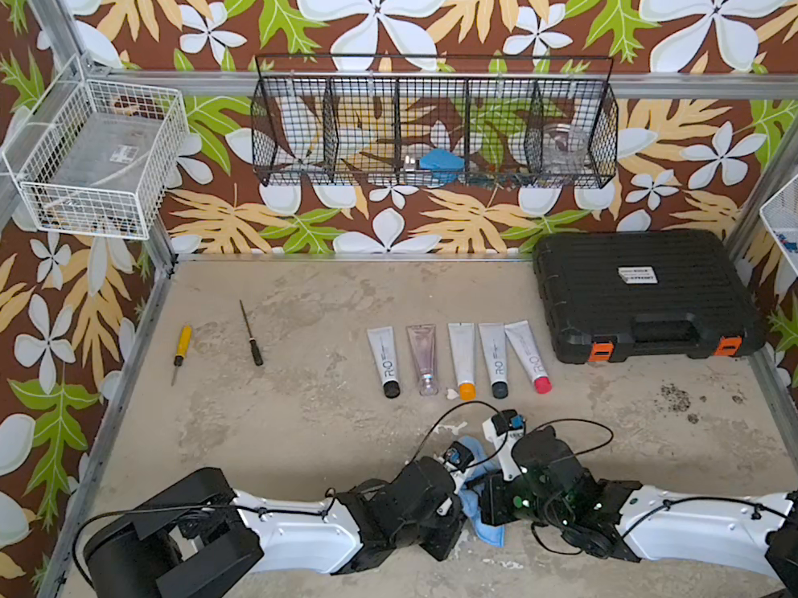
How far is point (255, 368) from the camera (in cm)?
105.9
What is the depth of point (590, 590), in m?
0.830
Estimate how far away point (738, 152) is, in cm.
107.7
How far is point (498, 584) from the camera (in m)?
0.834
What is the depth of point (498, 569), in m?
0.847
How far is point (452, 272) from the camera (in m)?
1.221
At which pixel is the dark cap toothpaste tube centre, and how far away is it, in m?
(494, 340), 1.080 m
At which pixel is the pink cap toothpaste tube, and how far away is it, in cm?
(520, 332), 110.9 cm
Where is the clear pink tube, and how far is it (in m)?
(423, 337), 1.106 m
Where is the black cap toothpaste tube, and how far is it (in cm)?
(381, 338), 109.1 cm
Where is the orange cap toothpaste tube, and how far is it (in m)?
(462, 334), 1.097 m
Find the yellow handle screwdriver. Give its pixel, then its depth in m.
(183, 345), 1.083 m
